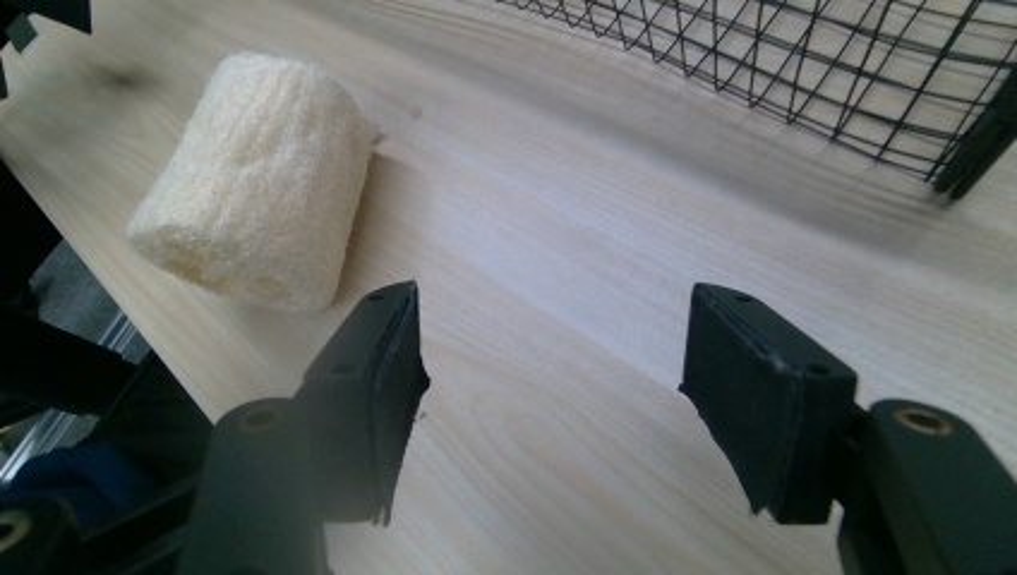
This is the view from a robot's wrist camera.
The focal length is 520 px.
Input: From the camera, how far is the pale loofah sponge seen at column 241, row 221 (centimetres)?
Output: 16 centimetres.
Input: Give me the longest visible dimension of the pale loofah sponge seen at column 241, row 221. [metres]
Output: 0.09 metres.
